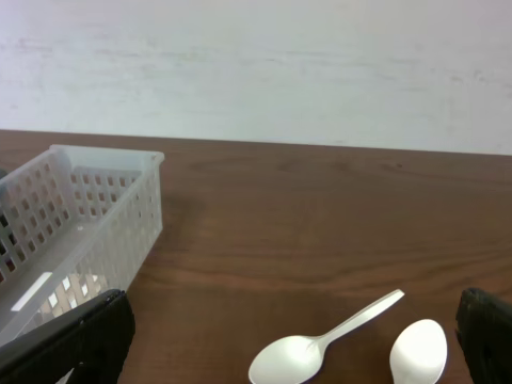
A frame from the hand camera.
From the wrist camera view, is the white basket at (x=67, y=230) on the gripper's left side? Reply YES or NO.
YES
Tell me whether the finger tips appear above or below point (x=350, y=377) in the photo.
above
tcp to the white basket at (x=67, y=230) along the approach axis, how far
0.252 meters
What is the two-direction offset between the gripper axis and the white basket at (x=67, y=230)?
left 0.245 meters / down 0.127 meters
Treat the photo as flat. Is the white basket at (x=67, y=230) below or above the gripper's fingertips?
above
